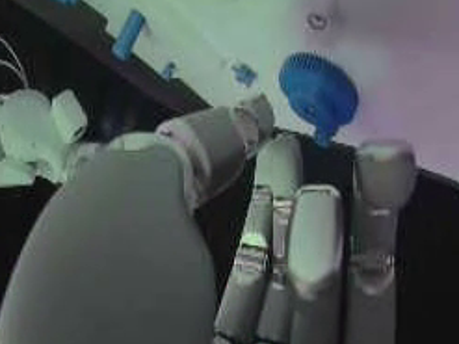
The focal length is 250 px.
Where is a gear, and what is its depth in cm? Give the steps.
Location: (316, 88)
Endpoints: (290, 55), (346, 124)
Apparent size = √((346 - 290)² + (124 - 55)²) = 89 px
Physical size ≈ 5.6 cm
Distance from the camera = focal length × physical size / apparent size = 250 × 5.6 / 89 = 15.7 cm
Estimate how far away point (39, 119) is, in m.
0.285
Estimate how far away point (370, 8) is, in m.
0.085
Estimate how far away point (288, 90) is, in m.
0.174
